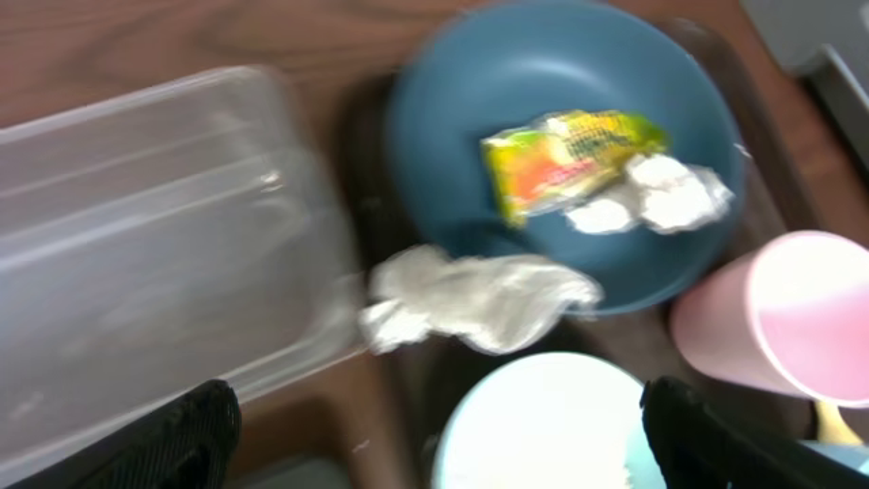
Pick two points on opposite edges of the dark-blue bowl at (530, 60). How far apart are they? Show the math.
Actual span ≈ 20.9 cm
Edge pixels: (401, 79), (737, 213)
Span in the image = √((737 - 401)² + (213 - 79)²) = 362 px
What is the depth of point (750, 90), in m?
0.328
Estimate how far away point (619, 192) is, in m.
0.270
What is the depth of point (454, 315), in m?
0.222
